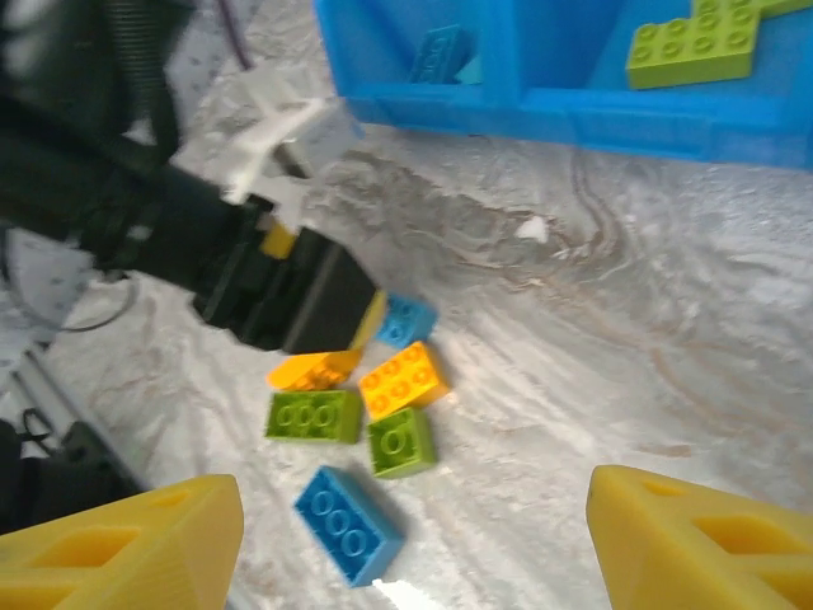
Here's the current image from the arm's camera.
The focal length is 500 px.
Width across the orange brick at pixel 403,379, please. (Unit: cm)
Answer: 3.3 cm.
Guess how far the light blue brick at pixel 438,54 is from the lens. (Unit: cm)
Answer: 39.2 cm.
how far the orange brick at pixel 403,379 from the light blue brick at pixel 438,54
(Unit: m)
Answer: 0.263 m.
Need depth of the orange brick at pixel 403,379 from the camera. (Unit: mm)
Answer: 299 mm.
